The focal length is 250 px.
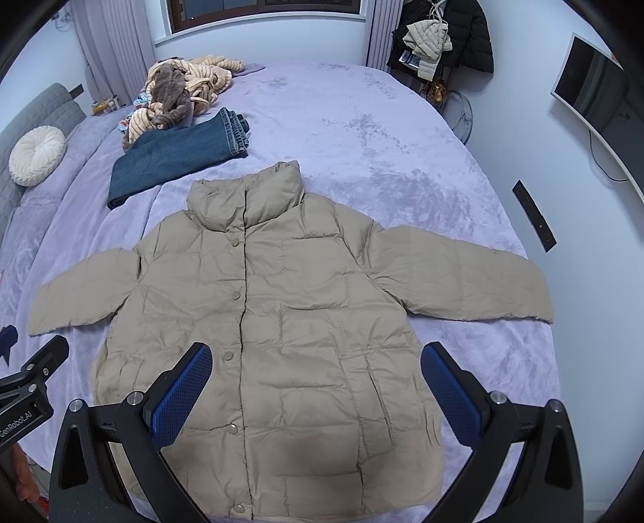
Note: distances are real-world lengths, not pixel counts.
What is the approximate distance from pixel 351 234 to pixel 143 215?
504 mm

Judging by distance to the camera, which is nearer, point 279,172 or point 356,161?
point 279,172

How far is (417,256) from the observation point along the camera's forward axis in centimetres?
40.7

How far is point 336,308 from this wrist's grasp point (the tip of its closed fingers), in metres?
0.241

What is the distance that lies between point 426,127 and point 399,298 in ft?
2.129

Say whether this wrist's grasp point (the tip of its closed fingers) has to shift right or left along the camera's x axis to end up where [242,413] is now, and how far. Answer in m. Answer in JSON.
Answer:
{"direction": "left", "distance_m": 0.101}

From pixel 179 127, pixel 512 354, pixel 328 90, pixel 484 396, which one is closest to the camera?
pixel 484 396

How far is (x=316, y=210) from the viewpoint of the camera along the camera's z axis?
1.443ft

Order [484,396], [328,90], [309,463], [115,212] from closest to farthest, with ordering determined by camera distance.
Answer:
[484,396] < [309,463] < [115,212] < [328,90]

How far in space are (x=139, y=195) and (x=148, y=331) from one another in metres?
0.411

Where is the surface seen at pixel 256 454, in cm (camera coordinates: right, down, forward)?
(-8.0, 23.6, 24.7)

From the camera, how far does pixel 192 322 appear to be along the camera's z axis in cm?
35.5

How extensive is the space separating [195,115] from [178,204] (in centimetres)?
51.0

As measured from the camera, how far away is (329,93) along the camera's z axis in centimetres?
80.7

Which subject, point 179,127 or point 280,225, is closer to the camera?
point 280,225

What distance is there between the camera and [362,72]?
3.187 feet

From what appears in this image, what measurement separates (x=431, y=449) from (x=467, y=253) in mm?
349

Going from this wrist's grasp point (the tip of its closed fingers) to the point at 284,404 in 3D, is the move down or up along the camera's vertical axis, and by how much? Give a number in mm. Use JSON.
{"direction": "down", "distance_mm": 136}

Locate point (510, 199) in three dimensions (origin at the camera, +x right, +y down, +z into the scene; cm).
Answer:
(114.6, -43.1, 109.8)

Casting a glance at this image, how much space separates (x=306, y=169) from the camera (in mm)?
549

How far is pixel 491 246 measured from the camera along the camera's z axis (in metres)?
0.433

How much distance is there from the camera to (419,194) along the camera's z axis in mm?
514

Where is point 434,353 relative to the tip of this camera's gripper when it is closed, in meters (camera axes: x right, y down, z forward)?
(0.050, -0.001, -0.034)

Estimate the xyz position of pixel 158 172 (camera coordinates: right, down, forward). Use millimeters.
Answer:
(-444, -274, 540)

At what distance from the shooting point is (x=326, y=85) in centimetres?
85.6

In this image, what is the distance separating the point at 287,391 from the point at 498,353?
1.156 feet
